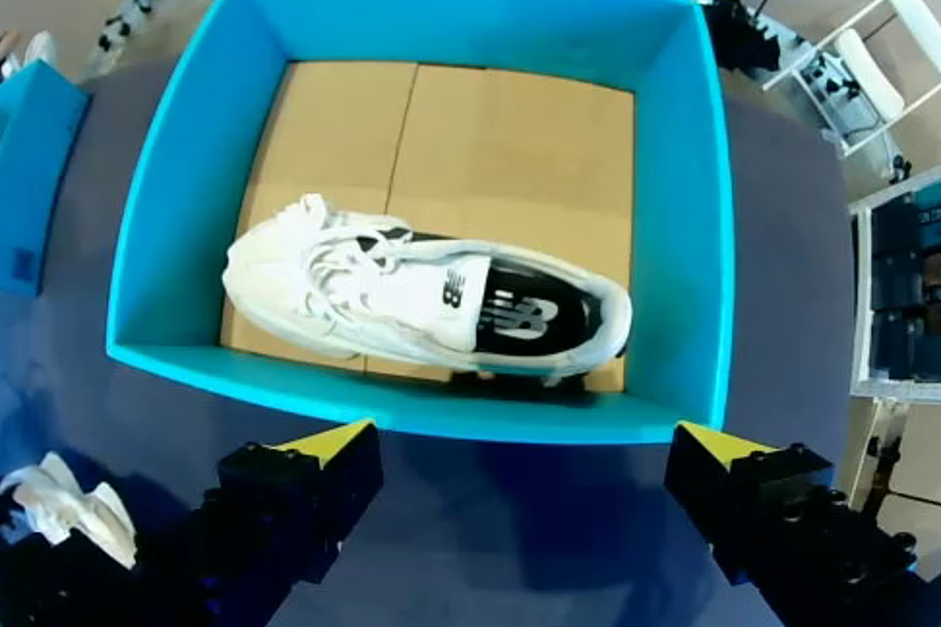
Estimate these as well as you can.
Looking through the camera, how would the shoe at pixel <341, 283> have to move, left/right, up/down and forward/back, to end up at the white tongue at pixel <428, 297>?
Right: 57 mm, down: 7 mm, back: 8 mm.
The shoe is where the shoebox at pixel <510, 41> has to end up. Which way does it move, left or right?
Left.
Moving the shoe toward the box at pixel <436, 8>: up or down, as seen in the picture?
Up.
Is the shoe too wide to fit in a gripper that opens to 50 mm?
Yes.
